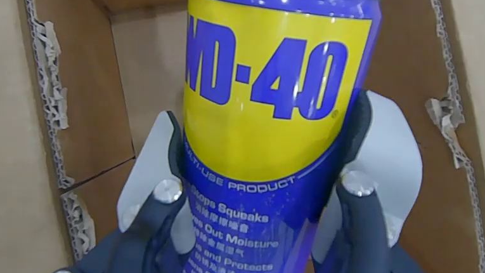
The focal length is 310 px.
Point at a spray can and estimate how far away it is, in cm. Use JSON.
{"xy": [284, 13], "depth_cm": 7.5}
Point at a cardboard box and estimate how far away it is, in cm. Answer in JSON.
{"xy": [19, 57], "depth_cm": 14.2}
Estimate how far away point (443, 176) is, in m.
0.202
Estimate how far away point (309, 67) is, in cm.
8.2
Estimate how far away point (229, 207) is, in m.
0.100
